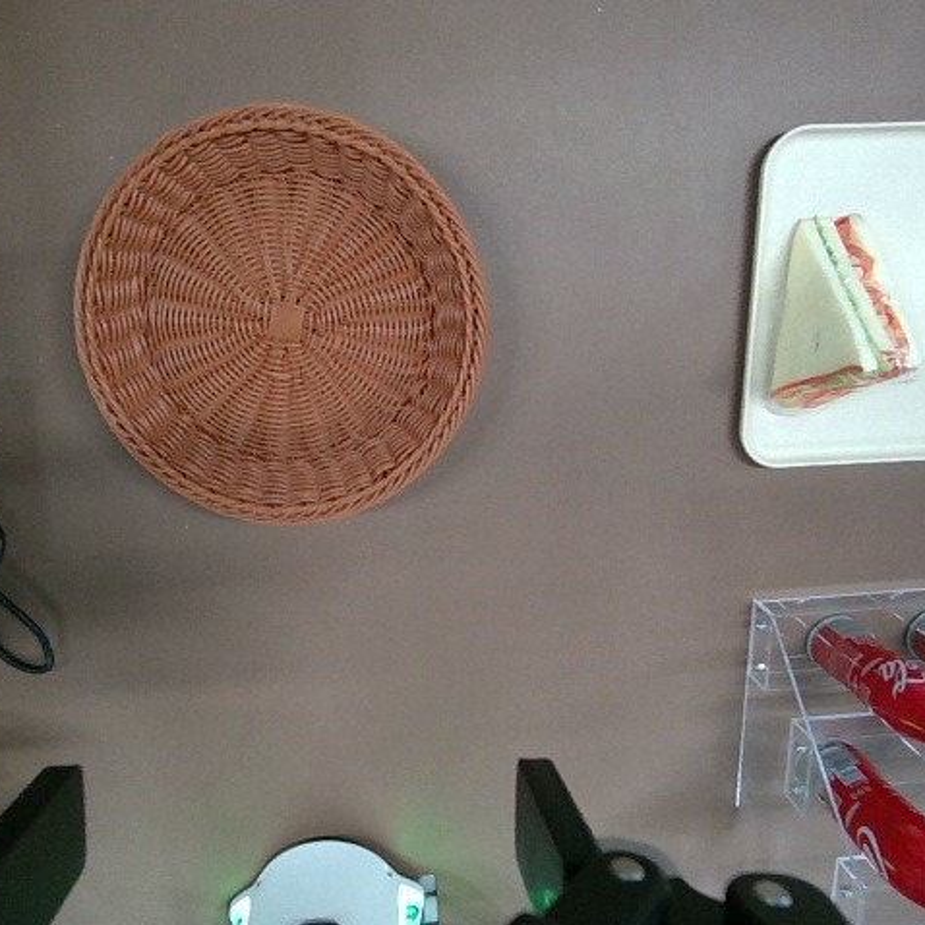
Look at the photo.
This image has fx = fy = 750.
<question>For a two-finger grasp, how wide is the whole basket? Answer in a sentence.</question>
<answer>It's about 29.0 cm across.</answer>
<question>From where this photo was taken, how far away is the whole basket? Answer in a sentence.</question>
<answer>That's 56.2 cm.</answer>
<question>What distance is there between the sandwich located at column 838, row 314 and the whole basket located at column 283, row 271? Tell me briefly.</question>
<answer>About 40.4 cm.</answer>
